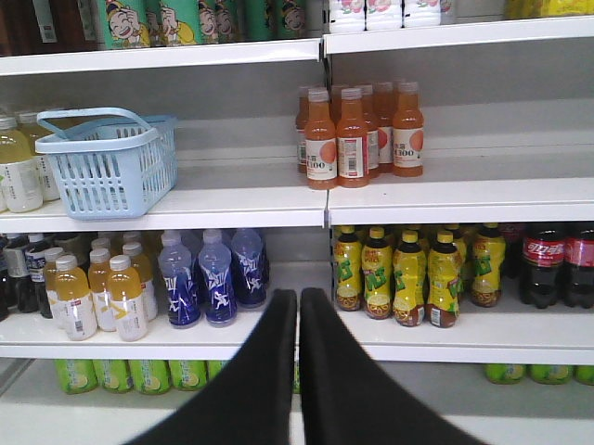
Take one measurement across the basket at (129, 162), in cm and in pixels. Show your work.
True span ≈ 25.9 cm
Endpoints: (50, 164), (176, 161)
Span in the image = √((176 − 50)² + (164 − 161)²) = 126 px
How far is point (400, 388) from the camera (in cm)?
7.2
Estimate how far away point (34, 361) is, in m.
1.360
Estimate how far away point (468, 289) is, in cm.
105.4
